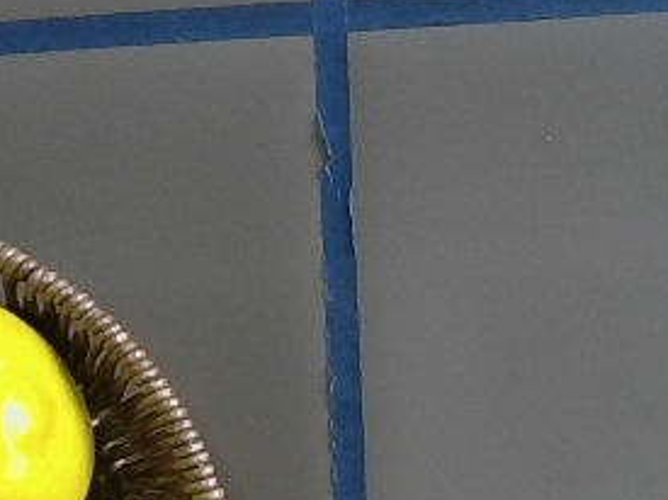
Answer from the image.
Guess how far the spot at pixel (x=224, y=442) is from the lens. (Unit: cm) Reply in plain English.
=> Relative to the camera, the spot at pixel (x=224, y=442) sits at a depth of 34.7 centimetres.
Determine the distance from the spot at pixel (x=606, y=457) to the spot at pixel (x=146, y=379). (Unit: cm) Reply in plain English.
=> Measured point to point, the spot at pixel (x=606, y=457) and the spot at pixel (x=146, y=379) are 13.8 centimetres apart.
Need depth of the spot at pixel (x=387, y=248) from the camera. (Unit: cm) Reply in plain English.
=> By my estimate, the spot at pixel (x=387, y=248) is 34.0 centimetres from the camera.
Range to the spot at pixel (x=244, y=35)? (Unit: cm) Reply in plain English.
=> The estimated depth of the spot at pixel (x=244, y=35) from the camera is 34.6 centimetres.
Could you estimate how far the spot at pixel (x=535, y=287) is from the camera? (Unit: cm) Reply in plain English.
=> The range from the camera to the spot at pixel (x=535, y=287) is 33.4 centimetres.
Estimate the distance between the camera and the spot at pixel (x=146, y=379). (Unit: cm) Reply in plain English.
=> From where the picture was taken, the spot at pixel (x=146, y=379) is about 30.3 centimetres away.
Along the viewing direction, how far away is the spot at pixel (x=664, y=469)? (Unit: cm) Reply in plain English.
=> The estimated depth of the spot at pixel (x=664, y=469) from the camera is 32.9 centimetres.
